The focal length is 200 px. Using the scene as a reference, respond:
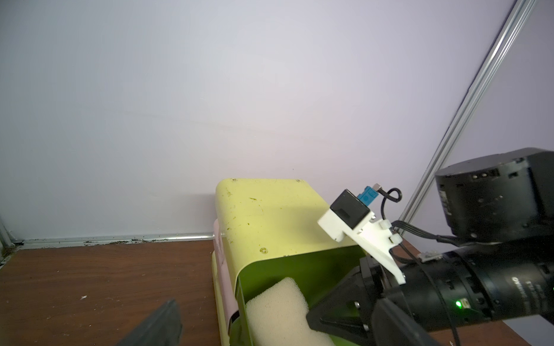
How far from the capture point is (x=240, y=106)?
0.46m

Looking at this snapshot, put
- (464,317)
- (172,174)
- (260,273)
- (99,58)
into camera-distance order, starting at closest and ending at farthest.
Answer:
(464,317)
(260,273)
(99,58)
(172,174)

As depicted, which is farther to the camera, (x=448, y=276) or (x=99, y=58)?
(x=99, y=58)

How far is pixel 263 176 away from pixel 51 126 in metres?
0.43

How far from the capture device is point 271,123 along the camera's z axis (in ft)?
1.62

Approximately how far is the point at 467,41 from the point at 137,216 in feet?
3.13

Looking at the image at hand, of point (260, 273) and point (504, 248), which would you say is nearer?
point (504, 248)

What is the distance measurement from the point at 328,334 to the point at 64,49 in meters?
0.57

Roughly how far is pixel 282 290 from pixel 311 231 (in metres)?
0.08

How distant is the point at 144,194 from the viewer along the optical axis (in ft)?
1.54

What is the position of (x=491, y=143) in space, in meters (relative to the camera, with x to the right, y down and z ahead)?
(0.619, -0.077, 0.587)

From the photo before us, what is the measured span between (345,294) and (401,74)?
56.3 cm

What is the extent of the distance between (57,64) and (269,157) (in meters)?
0.42

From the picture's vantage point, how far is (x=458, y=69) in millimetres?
587

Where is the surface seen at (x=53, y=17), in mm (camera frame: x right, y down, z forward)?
(-351, -229, 328)

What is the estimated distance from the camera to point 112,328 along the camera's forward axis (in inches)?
12.32

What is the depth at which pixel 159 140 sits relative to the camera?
43.7 centimetres

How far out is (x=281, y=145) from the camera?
52.2cm

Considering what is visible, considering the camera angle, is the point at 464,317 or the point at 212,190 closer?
the point at 464,317

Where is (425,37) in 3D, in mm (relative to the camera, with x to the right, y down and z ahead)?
(369, -312, 523)

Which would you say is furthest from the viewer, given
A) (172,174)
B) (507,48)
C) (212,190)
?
(507,48)

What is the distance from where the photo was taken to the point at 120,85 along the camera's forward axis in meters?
0.38

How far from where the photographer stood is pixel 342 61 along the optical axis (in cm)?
48.5
